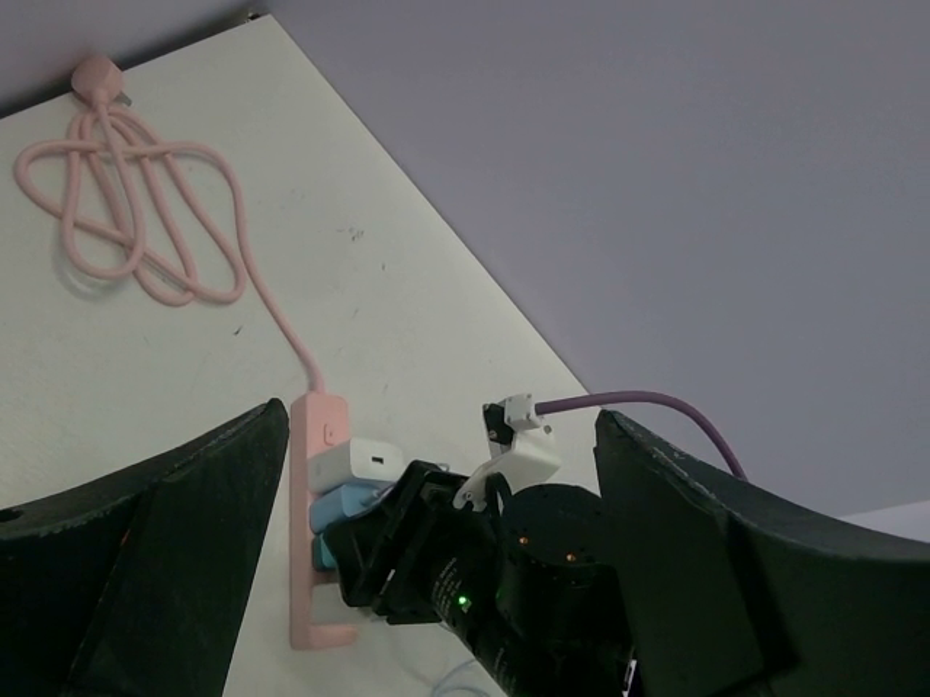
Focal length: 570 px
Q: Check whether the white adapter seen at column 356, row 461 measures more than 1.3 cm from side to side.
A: yes
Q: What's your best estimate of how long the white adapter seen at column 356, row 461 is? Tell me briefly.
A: close to 7.4 cm
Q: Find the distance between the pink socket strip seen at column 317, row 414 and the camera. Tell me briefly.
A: Approximately 48.4 cm.
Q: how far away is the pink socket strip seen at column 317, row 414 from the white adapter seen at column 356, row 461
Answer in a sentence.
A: The distance is about 7.9 cm.
